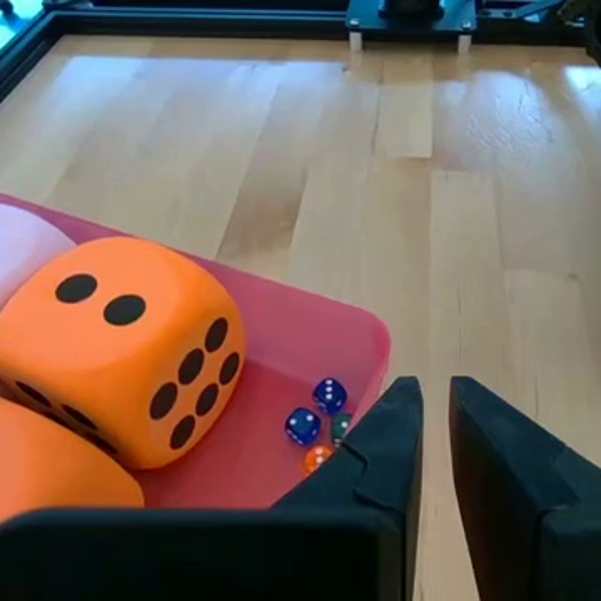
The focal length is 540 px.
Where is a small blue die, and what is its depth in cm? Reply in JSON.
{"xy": [303, 423], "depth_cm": 26.3}
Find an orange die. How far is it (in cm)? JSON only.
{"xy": [117, 336], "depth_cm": 21.0}
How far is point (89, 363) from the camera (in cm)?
20.2
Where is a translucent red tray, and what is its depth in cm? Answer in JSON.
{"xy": [318, 339], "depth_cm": 30.1}
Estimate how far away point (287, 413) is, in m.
0.277
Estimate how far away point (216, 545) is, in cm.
3.6
